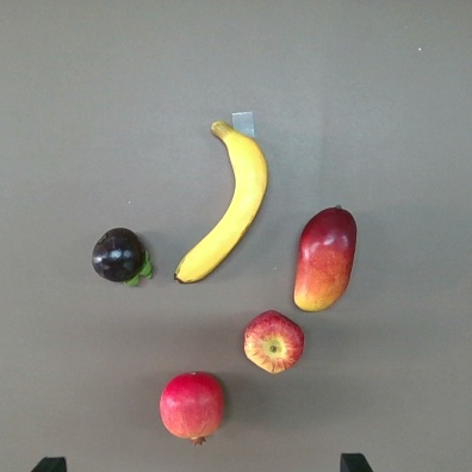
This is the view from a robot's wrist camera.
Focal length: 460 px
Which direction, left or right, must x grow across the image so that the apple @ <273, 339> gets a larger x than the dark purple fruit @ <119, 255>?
right
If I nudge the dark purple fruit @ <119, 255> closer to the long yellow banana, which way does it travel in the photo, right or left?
right
